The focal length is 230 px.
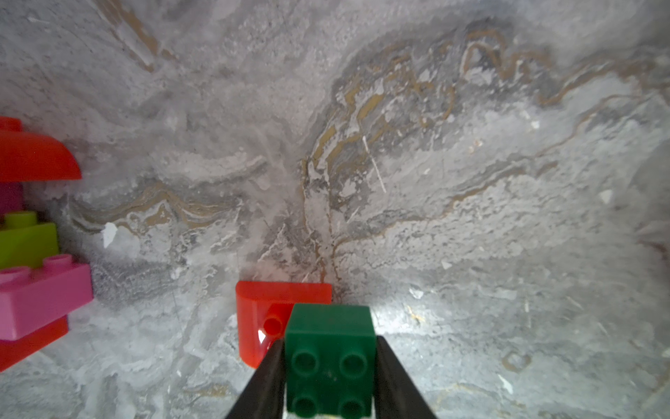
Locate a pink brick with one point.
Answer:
(44, 297)

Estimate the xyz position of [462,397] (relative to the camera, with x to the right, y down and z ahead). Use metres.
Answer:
(0.072, 0.091, 0.125)

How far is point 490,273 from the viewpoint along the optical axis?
0.114 metres

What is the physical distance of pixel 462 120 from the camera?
103mm

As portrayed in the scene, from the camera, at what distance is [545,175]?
10.6 cm

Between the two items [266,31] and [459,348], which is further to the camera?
[459,348]

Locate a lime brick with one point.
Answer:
(25, 240)

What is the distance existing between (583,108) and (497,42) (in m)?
0.046

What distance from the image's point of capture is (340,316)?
0.301 ft

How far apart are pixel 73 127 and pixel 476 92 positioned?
0.606 ft

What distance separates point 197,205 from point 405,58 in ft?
0.372

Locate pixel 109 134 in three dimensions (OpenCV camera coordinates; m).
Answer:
(-0.103, -0.035, 0.110)

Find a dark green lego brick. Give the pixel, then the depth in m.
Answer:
(330, 337), 0.081 m

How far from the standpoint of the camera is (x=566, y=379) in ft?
0.399

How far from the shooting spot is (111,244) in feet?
0.389

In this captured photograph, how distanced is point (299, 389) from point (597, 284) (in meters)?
0.146

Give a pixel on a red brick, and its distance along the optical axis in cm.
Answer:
(253, 318), 10.5 cm

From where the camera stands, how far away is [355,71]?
0.102m

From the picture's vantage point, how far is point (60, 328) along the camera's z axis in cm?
12.2
